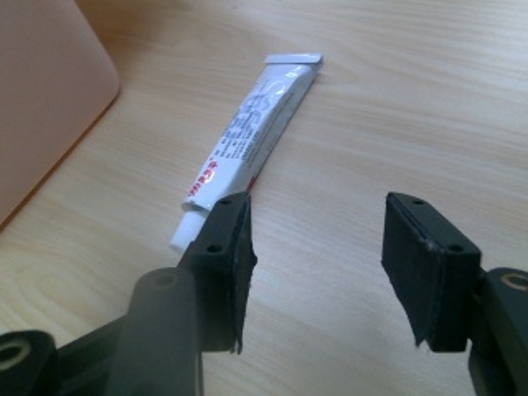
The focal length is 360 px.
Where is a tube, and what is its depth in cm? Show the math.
Position in the image: (256, 141)
Edge pixels: (222, 135), (264, 160)
Size in pixels = sqrt((264 - 222)^2 + (160 - 135)^2) = 49 px
Actual size: about 2.4 cm
Distance = focal length * actual size / size in pixels = 360 * 2.4 / 49 = 17.6 cm
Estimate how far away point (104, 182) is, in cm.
19.0
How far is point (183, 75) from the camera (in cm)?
22.2
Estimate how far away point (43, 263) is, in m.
0.171
